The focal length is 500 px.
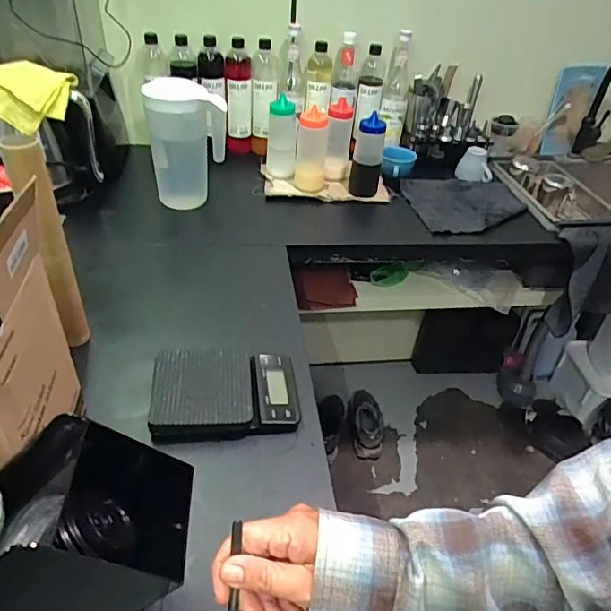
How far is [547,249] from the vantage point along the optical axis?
1.153 metres

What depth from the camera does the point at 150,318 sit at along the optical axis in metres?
0.812

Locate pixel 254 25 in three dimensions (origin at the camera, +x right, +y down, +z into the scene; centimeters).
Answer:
(-10.8, -59.8, 106.6)

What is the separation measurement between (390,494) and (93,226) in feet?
3.897

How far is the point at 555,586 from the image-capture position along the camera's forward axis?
34.6cm

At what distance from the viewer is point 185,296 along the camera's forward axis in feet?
2.775

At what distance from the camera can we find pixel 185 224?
1005 millimetres

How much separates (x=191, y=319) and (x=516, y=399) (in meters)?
1.546

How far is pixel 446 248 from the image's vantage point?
109.7 centimetres

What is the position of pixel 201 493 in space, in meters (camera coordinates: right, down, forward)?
(-0.120, 0.216, 0.575)

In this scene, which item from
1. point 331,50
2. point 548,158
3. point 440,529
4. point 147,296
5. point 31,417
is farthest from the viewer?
point 548,158

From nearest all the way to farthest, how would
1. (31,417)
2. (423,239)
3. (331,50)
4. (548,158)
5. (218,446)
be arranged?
(31,417)
(218,446)
(423,239)
(331,50)
(548,158)

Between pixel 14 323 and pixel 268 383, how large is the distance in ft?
1.129

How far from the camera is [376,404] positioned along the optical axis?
6.091 ft

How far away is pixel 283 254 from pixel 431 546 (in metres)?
0.714

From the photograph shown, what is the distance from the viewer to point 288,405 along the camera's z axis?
0.673 meters

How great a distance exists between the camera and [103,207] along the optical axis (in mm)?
1060

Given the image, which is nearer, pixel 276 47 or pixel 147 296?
pixel 147 296

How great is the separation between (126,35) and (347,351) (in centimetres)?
133.3

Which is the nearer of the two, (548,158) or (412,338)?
(548,158)

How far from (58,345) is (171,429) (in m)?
0.165

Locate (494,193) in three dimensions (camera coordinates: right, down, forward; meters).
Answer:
(0.472, -0.279, 1.251)

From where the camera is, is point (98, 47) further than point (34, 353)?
Yes
